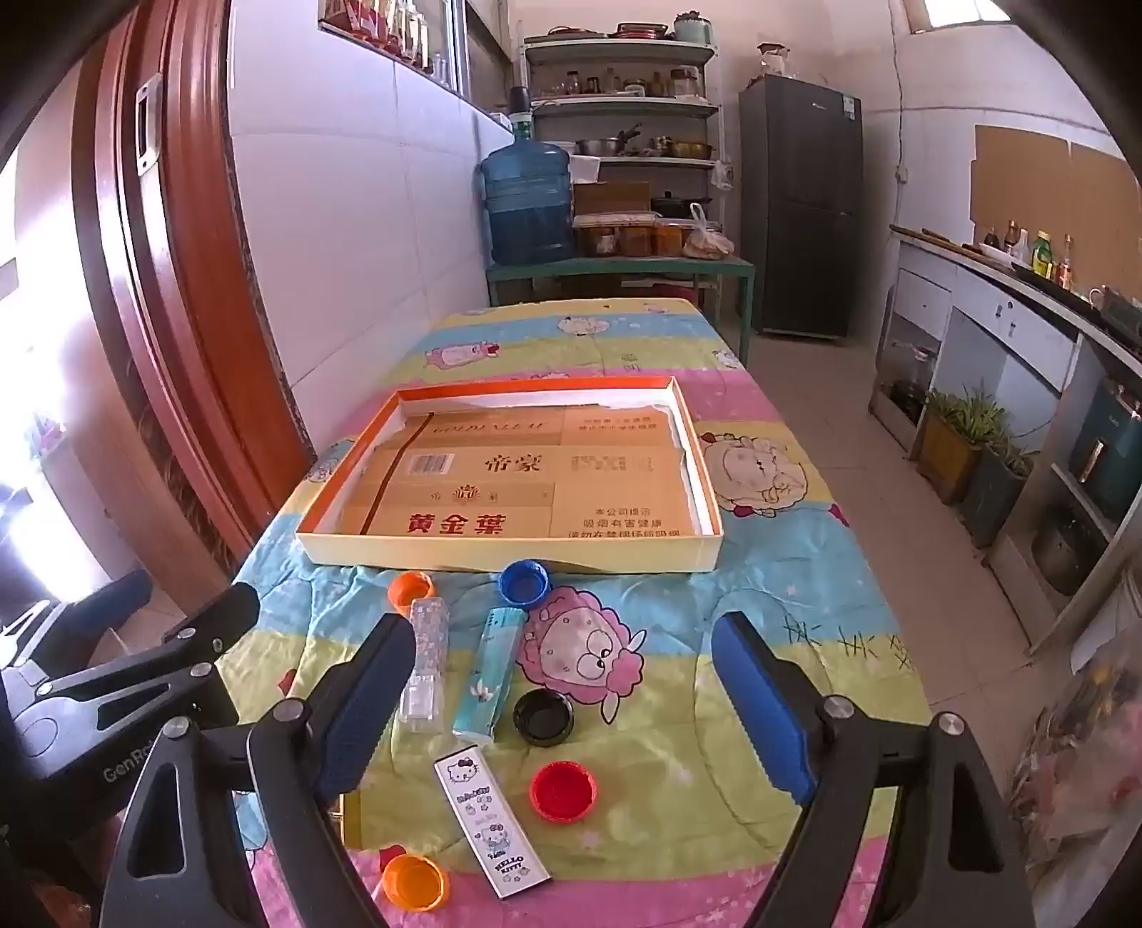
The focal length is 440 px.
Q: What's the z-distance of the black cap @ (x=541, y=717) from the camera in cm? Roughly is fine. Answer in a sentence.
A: I'd estimate 21 cm.
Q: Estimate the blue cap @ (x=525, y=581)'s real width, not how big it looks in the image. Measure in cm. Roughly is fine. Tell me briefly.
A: About 3 cm.
